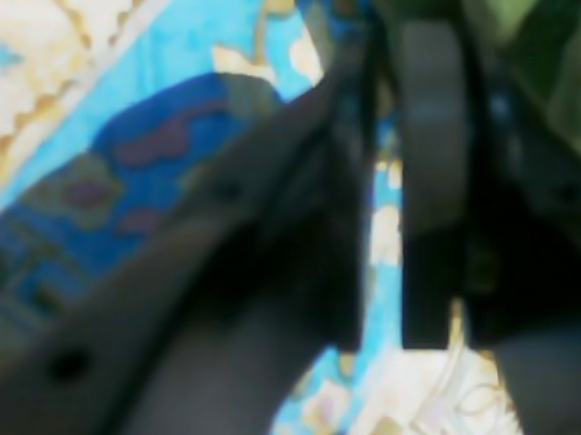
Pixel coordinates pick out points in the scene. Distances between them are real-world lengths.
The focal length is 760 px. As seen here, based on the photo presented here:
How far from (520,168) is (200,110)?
0.240 ft

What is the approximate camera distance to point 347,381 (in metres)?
0.17

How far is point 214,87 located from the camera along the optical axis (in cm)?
14.4

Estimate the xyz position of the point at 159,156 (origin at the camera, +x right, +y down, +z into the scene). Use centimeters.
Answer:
(-2.3, -1.1, 14.1)

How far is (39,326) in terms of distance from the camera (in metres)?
0.14

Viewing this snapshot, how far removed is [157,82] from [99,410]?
0.280ft

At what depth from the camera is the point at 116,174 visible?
138mm

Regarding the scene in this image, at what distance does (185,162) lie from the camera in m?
0.14

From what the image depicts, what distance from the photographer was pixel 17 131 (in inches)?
5.09

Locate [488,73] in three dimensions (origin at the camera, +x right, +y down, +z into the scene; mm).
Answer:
(27, -20, 99)

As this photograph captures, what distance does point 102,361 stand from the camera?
0.223ft

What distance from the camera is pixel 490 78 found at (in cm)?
9.8

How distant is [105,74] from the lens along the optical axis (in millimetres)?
134

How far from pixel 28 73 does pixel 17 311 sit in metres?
0.04

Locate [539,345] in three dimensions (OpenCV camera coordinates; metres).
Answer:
(0.028, 0.014, 0.085)
